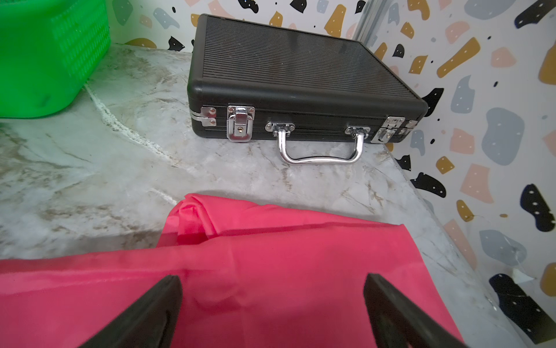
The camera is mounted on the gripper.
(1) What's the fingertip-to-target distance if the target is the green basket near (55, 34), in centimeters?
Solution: 25.9 centimeters
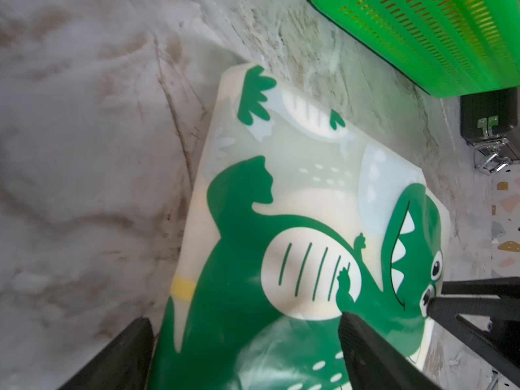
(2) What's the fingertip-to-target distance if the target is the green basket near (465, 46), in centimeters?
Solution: 27.1 centimeters
